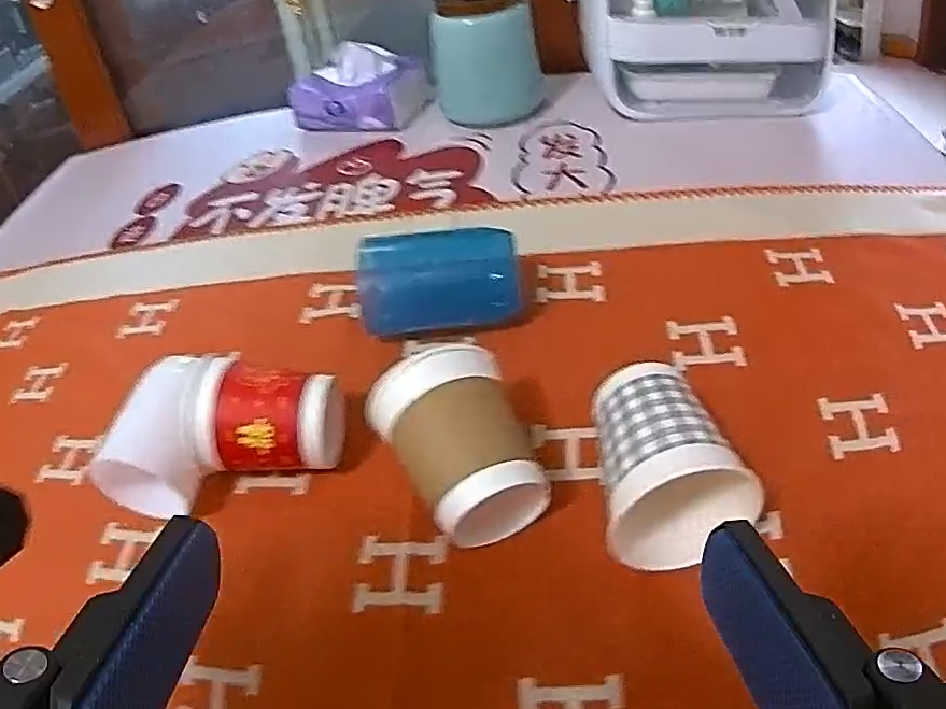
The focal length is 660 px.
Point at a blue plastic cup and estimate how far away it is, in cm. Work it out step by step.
Position in the image: (459, 279)
Edge pixels: (358, 291), (519, 271)
Span in pixels = √((519 - 358)² + (291 - 271)²) = 162 px
Physical span ≈ 10.2 cm
Distance from the camera = focal length · physical span / span in pixels = 660 · 10.2 / 162 = 41.6 cm
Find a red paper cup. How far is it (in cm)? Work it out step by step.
Position in the image: (255, 420)
Edge pixels: (268, 368), (268, 471)
Span in pixels = 471 - 368 = 103 px
Physical span ≈ 5.7 cm
Distance from the camera = focal length · physical span / span in pixels = 660 · 5.7 / 103 = 36.5 cm
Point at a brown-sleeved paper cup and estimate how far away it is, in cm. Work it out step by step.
Position in the image: (440, 410)
Edge pixels: (413, 355), (504, 537)
Span in pixels = √((504 - 413)² + (537 - 355)²) = 203 px
Physical span ≈ 10.2 cm
Distance from the camera = focal length · physical span / span in pixels = 660 · 10.2 / 203 = 33.2 cm
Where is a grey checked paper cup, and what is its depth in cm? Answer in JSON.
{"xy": [674, 478], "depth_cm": 26.1}
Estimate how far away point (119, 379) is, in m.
0.46
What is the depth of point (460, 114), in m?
0.67
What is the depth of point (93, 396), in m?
0.46
